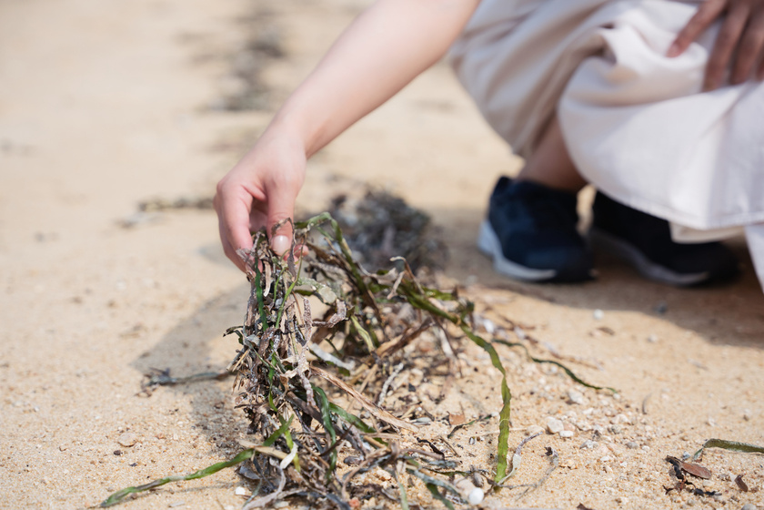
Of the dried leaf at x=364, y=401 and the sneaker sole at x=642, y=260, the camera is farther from the sneaker sole.
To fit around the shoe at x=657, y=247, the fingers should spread 78 mm.
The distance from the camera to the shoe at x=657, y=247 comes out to 1145 mm.
